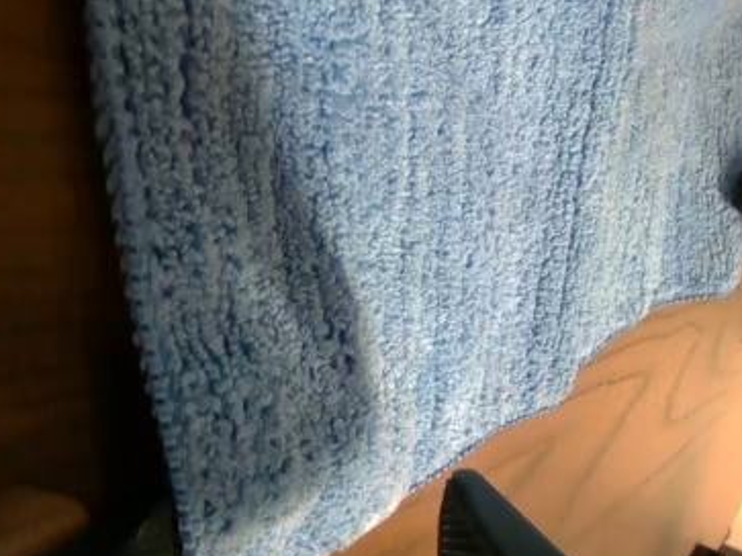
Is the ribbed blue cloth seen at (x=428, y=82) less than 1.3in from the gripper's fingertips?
no
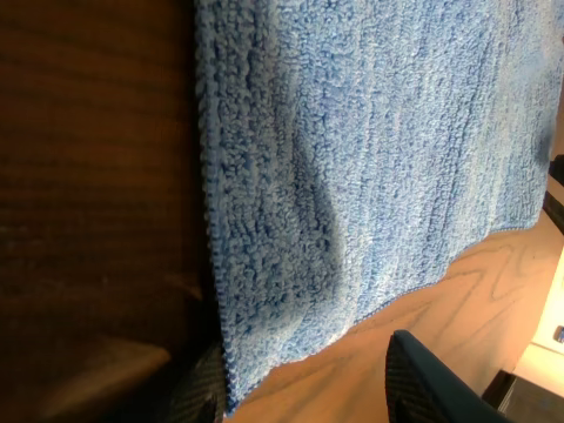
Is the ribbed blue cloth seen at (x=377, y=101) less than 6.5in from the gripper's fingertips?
yes
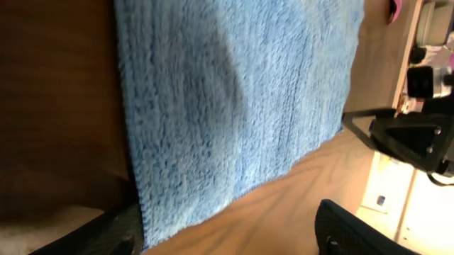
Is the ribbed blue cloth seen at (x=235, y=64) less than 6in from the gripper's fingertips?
yes
